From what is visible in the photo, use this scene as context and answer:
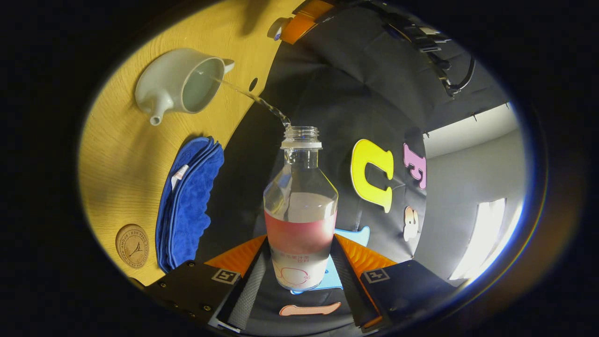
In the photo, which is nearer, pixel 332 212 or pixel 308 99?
pixel 332 212

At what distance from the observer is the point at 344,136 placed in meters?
0.59

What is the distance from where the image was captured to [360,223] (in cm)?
54.5

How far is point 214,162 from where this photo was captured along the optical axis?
25.9cm

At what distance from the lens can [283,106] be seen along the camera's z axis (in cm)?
50.6

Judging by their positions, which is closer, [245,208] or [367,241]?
[245,208]

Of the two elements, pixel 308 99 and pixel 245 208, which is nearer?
pixel 245 208

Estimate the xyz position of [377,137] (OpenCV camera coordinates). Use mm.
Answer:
(408, -204, 690)

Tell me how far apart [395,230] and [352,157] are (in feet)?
1.75

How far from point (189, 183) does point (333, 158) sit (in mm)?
467

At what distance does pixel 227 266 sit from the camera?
76mm

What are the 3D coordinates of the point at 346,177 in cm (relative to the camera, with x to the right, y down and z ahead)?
(17.9, 2.3, 54.9)

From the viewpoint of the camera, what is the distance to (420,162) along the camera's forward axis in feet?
3.05

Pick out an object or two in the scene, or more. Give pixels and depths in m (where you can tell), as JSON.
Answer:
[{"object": "teapot", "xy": [175, 84]}, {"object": "bottle", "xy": [300, 206], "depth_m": 0.096}]

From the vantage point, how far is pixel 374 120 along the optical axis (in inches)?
28.01

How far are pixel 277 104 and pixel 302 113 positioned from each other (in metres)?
0.10

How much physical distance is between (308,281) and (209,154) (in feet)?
0.85

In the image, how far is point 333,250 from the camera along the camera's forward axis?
121 mm
